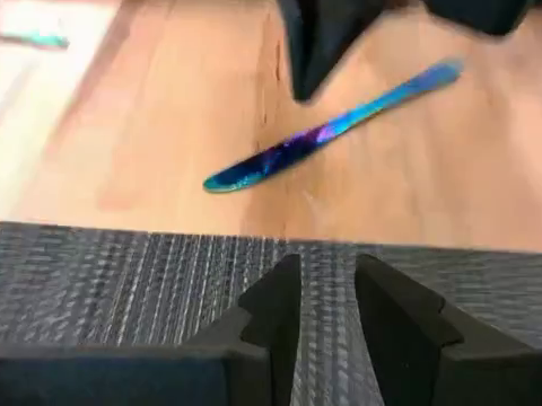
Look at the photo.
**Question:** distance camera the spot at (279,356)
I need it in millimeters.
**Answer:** 62 millimeters.

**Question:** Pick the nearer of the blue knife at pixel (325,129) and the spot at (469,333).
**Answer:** The spot at (469,333).

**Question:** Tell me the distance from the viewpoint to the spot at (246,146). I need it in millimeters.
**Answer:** 240 millimeters.

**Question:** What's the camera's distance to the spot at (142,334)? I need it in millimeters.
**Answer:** 175 millimeters.

